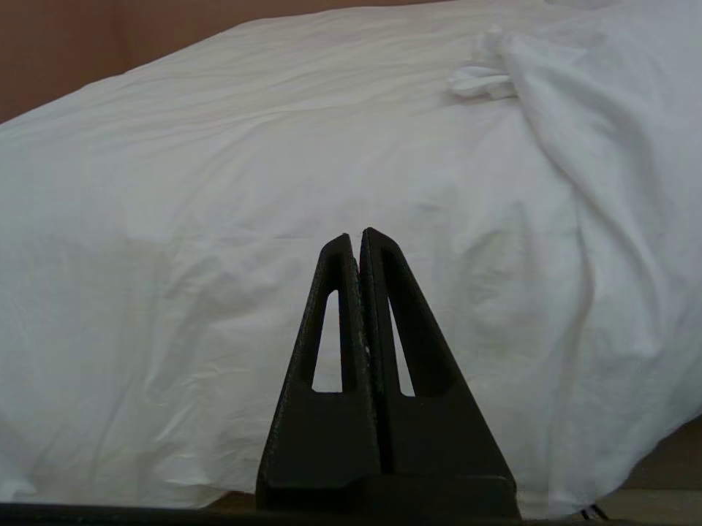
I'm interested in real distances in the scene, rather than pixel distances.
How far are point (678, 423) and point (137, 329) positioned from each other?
1.750 ft

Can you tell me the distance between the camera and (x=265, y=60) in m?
0.980

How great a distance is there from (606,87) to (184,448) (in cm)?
59.0

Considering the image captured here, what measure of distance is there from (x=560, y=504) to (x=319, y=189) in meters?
0.395

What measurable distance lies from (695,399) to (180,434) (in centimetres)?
50.6

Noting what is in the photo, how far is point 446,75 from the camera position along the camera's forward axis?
2.528ft

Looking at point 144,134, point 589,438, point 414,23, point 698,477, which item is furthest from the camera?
point 414,23

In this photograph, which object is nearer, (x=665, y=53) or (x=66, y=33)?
(x=665, y=53)

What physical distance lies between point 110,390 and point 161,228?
180 mm

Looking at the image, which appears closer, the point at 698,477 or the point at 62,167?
the point at 62,167

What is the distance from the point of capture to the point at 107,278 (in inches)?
18.79

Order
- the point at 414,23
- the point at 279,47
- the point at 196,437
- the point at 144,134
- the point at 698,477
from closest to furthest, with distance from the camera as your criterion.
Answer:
the point at 196,437 < the point at 144,134 < the point at 698,477 < the point at 279,47 < the point at 414,23

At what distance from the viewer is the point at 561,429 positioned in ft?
1.520

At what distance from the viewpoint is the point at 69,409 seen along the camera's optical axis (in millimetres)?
481

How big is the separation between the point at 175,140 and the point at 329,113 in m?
0.199

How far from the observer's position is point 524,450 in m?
0.484

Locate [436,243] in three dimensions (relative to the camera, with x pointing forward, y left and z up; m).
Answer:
(0.473, -0.083, 0.019)

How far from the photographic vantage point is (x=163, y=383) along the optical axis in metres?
0.486

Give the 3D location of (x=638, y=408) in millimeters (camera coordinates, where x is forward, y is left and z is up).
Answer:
(448, -260, -133)

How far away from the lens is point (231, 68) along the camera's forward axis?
0.917 m

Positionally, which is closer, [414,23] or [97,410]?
[97,410]

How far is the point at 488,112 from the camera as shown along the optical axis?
0.572m

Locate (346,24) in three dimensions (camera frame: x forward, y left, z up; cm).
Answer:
(144.3, 1.3, 71.8)
